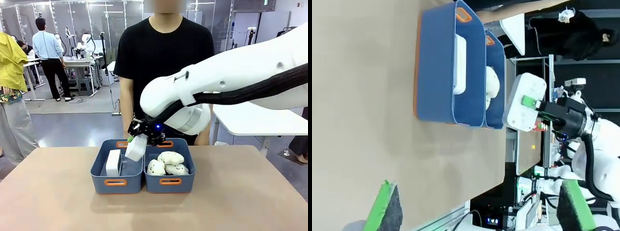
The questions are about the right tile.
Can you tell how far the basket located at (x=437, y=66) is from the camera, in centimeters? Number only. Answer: 58.3
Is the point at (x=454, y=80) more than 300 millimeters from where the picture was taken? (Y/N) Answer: Y
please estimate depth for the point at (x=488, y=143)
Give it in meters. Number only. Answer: 1.061
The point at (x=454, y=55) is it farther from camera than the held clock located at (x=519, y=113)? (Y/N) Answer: N
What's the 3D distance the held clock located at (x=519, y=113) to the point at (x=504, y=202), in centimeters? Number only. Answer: 168.7
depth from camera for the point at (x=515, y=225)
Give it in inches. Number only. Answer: 87.3
